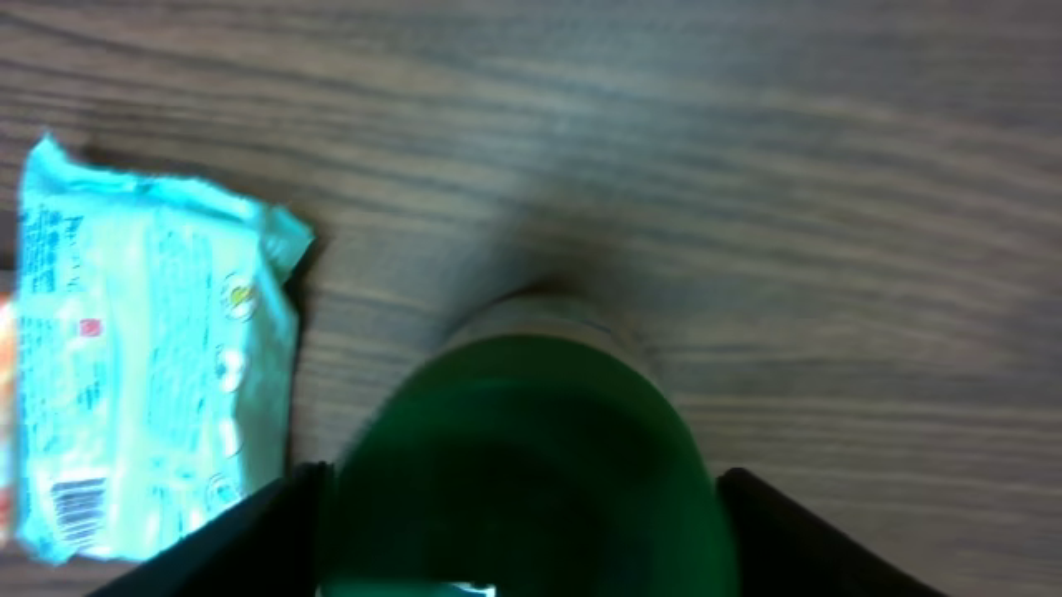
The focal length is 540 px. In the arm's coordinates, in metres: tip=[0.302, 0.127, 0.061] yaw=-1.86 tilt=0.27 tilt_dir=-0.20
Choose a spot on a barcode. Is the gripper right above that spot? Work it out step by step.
Barcode: at (75, 495)
Spot straight below the gripper: (524, 493)
Error right in the picture ≈ -0.129 m
Error up in the picture ≈ -0.032 m
Picture right, in the arm's axes = (cos(yaw), sin(yaw)) = (cos(-1.86), sin(-1.86)) = (-0.285, -0.958)
Picture up, in the arm's axes = (-sin(yaw), cos(yaw)) = (0.958, -0.285)
Move = error right × picture right + error up × picture up = -0.129 × (-0.285, -0.958) + (-0.032) × (0.958, -0.285) = (0.006, 0.133) m
Target = tip + move = (0.302, 0.127) + (0.006, 0.133) = (0.308, 0.260) m
Distance to move = √(0.006² + 0.133²) = 0.133 m
Lined up (within 0.02 m)? 0.133 ≥ 0.02, so no
